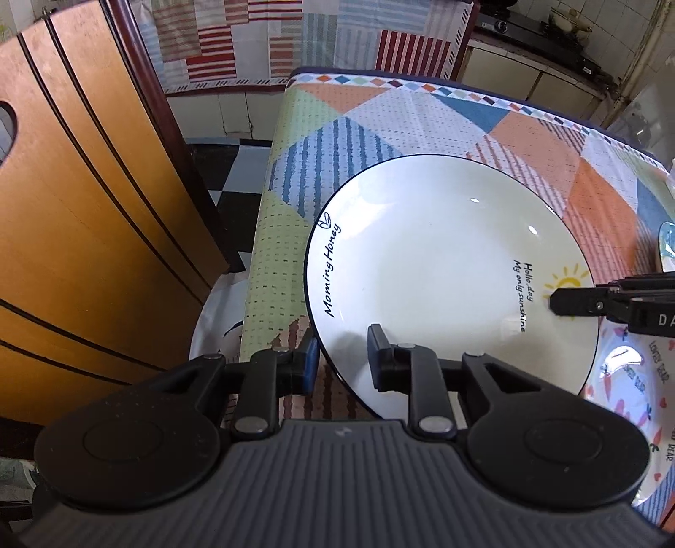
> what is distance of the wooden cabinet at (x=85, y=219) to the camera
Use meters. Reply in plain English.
The wooden cabinet at (x=85, y=219) has a depth from the camera of 0.223m.
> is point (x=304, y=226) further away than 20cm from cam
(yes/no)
yes
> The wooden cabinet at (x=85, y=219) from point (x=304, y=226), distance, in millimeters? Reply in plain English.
A string stretched from the wooden cabinet at (x=85, y=219) to point (x=304, y=226) would measure 215mm.
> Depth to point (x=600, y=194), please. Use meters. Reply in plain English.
Along the camera's viewing axis, point (x=600, y=194) is 0.305m out.
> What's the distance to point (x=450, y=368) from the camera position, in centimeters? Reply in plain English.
From the viewpoint of this photo, point (x=450, y=368) is 9.2cm away.
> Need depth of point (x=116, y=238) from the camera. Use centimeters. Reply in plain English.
Looking through the camera, point (x=116, y=238) is about 26.9cm away.
